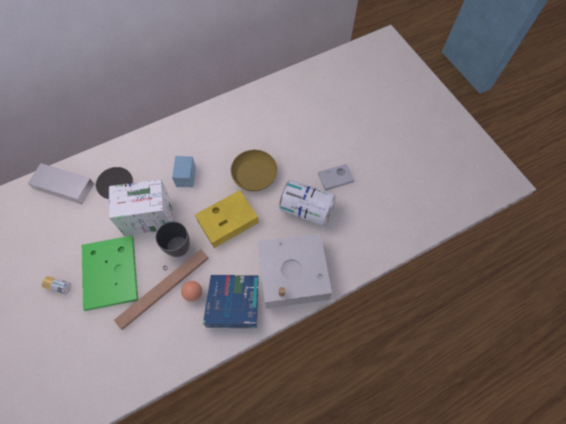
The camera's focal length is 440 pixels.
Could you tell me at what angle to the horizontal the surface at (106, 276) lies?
0°.
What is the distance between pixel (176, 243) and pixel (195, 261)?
63 millimeters.
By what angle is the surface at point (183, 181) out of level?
88°.
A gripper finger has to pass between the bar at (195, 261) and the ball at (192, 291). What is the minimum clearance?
18 millimeters.
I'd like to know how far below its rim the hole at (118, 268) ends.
5 millimeters.
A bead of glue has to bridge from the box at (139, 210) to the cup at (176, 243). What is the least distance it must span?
14 millimeters.
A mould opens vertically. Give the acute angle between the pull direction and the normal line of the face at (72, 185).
0°.
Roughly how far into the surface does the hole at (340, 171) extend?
10 millimeters.
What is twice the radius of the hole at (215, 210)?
16 millimeters.
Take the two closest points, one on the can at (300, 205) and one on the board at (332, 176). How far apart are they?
30 millimeters.
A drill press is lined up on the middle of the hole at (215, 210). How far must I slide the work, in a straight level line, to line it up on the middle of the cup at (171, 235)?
110 millimeters.
